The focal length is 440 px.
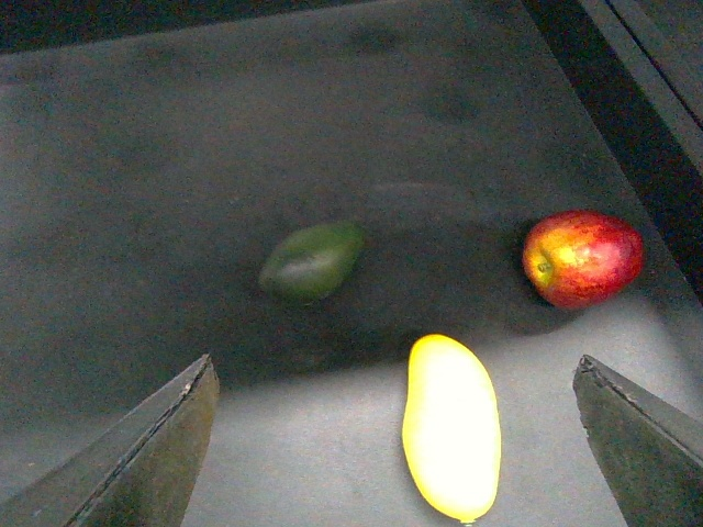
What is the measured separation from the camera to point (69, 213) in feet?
1.42

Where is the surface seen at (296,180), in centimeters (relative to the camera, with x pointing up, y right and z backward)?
(8.8, -5.6, -43.4)

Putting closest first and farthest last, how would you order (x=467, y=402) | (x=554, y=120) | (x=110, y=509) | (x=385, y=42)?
(x=110, y=509) < (x=467, y=402) < (x=554, y=120) < (x=385, y=42)

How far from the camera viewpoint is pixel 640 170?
395 mm

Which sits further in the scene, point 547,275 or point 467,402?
point 547,275

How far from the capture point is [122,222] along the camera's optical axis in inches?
16.70

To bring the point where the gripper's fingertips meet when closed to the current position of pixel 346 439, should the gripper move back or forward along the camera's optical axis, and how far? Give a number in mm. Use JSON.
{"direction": "forward", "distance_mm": 220}

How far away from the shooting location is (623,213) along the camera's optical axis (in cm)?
39.5

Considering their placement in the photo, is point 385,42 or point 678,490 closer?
point 678,490

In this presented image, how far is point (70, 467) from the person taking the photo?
2.57 inches

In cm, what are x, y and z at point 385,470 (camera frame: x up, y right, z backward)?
(-14.3, 2.3, -31.0)

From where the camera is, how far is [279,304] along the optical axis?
0.37 metres

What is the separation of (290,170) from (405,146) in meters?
0.12

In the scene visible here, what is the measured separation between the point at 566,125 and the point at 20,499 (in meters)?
0.51

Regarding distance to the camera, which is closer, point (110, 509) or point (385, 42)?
point (110, 509)

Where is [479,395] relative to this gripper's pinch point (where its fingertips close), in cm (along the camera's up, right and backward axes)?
(-6.0, 7.5, -18.4)

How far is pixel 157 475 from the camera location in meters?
0.07

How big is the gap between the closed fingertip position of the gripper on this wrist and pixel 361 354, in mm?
252

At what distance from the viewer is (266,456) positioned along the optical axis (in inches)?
12.52

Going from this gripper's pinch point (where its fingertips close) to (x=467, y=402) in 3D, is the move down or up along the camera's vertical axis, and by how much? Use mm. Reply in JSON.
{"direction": "down", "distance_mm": 63}

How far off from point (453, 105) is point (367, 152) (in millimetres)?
112

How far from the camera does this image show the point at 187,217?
1.383 ft

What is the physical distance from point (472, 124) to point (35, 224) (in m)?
0.45

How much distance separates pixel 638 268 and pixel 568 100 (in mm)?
237

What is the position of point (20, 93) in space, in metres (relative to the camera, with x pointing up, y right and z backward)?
(0.210, -0.397, -0.519)

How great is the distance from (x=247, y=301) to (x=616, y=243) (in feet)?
0.95

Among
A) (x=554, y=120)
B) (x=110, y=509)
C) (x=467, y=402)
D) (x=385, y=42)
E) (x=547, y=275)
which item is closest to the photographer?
(x=110, y=509)
